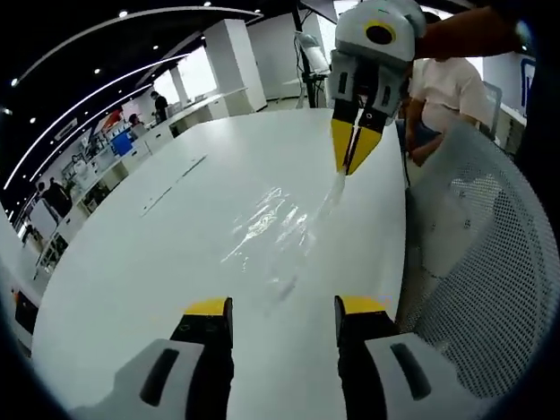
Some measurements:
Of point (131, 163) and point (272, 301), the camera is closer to point (272, 301).
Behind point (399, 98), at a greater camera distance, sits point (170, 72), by 3.858 meters.
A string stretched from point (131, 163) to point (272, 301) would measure 2.524 meters.
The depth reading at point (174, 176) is 0.564 meters.
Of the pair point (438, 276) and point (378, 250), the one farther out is point (378, 250).
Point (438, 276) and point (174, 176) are 0.706 meters apart.
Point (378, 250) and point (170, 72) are 6.778 meters apart.
